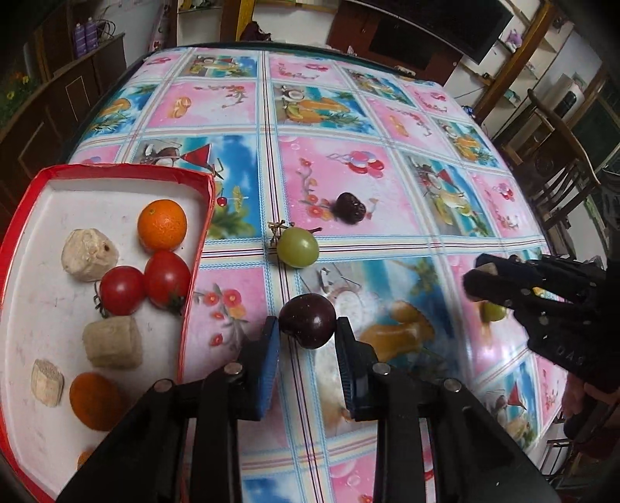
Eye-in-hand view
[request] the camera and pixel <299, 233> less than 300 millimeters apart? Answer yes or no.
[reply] yes
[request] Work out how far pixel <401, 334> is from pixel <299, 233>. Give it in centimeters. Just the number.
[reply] 10.4
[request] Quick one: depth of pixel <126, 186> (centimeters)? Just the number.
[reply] 14.5
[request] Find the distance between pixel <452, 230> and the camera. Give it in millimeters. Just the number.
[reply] 223
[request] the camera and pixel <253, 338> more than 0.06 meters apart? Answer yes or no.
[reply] yes
